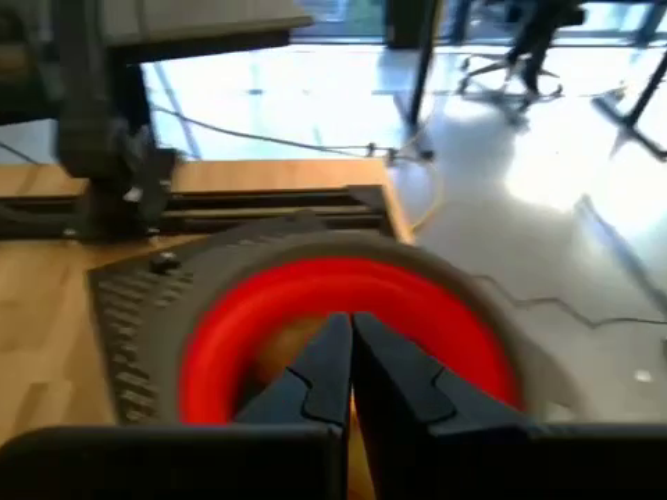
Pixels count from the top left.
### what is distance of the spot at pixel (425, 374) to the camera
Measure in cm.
7.3 centimetres

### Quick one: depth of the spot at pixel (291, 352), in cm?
28.2 centimetres

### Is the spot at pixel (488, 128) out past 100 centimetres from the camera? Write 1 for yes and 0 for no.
1

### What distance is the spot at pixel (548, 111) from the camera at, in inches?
117.0 inches

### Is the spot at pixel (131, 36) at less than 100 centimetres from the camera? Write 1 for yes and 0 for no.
1

